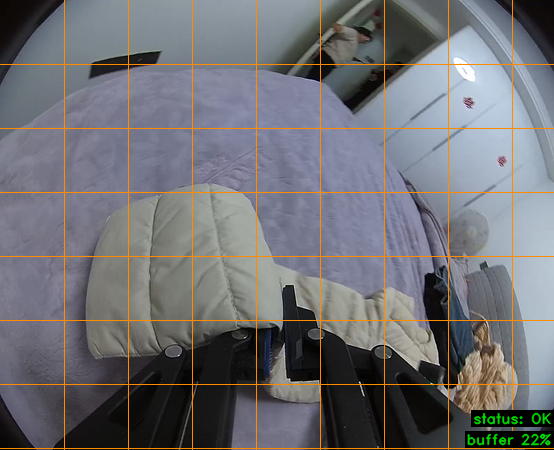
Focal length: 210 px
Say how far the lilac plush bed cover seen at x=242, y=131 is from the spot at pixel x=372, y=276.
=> ~0.365 m
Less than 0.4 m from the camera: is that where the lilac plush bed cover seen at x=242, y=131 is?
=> yep
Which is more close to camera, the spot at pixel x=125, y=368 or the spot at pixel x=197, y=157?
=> the spot at pixel x=125, y=368
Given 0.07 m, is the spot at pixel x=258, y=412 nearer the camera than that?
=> nope
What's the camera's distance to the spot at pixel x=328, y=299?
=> ~0.237 m
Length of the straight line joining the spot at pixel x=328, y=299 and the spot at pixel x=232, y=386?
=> ~0.198 m
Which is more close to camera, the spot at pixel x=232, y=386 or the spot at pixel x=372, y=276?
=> the spot at pixel x=232, y=386
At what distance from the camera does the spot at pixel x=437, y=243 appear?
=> ~0.946 m
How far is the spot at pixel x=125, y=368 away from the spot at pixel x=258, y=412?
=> ~0.127 m
